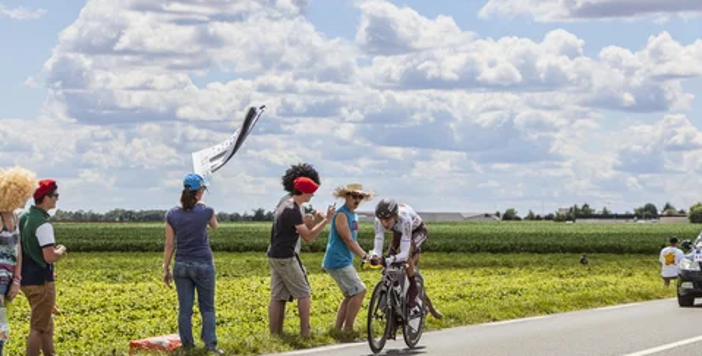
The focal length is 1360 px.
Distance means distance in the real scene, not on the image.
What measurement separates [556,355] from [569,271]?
32797 mm

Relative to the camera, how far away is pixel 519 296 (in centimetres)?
2673

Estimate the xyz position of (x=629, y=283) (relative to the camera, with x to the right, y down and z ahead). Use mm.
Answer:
(6784, 2571, 33073)

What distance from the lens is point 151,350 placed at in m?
13.7

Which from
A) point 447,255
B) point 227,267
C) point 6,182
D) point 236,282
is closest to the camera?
point 6,182

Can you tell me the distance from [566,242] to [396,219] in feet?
197

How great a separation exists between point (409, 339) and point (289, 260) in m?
1.58

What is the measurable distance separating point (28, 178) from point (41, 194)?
0.70 metres

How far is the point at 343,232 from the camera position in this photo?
15101 mm

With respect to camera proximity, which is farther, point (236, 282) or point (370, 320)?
point (236, 282)

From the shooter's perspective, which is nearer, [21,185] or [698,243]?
[21,185]

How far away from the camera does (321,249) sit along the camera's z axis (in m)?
70.5

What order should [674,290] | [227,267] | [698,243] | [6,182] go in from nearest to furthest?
1. [6,182]
2. [698,243]
3. [674,290]
4. [227,267]

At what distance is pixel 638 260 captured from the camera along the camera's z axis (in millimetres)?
61207

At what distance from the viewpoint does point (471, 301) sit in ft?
84.6

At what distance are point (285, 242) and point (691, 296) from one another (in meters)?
10.8

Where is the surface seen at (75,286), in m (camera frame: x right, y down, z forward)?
(-6.63, 2.61, 32.98)

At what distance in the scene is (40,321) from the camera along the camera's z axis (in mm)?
12342

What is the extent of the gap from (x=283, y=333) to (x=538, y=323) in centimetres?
502

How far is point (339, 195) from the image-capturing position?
15146 mm

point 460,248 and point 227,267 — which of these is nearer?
point 227,267

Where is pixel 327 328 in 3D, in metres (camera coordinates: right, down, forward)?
(-0.28, 1.80, 16.27)

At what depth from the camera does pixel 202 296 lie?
14.0m
